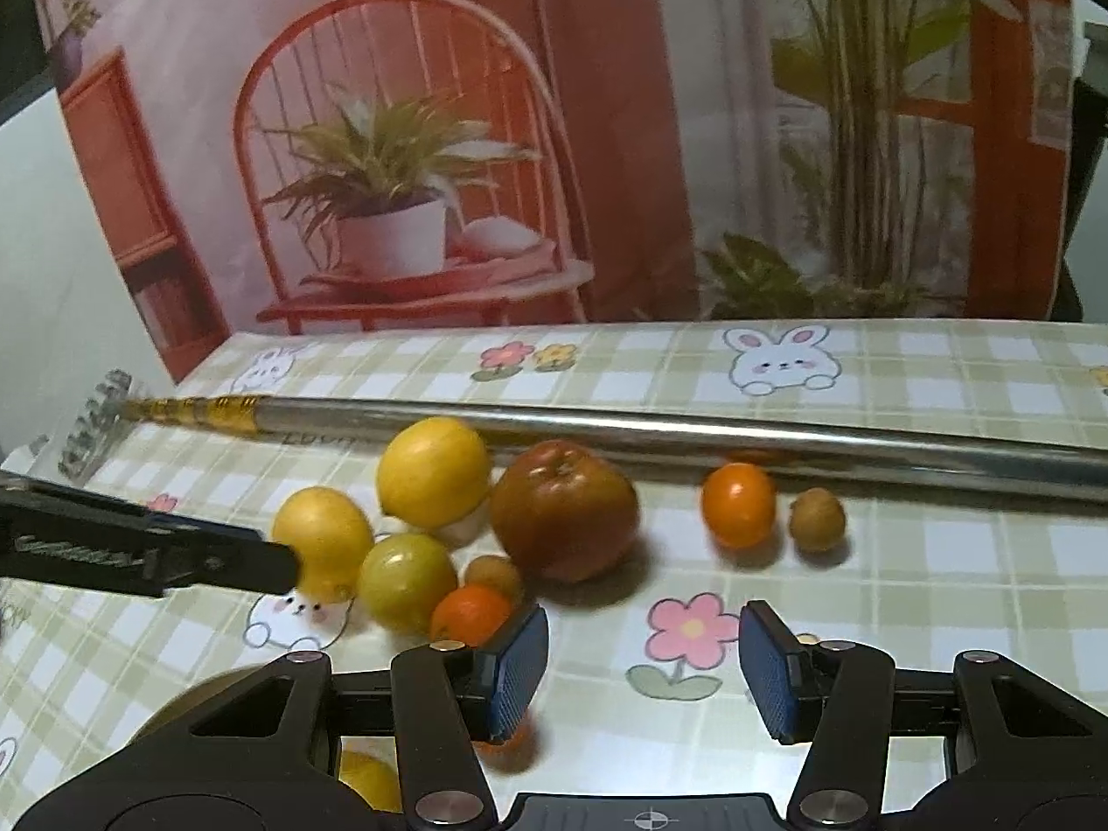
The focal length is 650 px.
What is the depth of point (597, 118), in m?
0.57
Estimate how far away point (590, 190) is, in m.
0.62
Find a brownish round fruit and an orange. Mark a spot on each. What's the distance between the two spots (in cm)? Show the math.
Brownish round fruit: pixel (564, 513), depth ≈ 27.4 cm
Orange: pixel (739, 492), depth ≈ 29.0 cm
Difference in the image plane ≈ 7.6 cm
Depth difference = 29.0 − 27.4 = 1.6 cm
Distance = √(difference in the image plane² + depth difference²) = √(7.6² + 1.6²) = 7.8 cm
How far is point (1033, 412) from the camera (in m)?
0.34
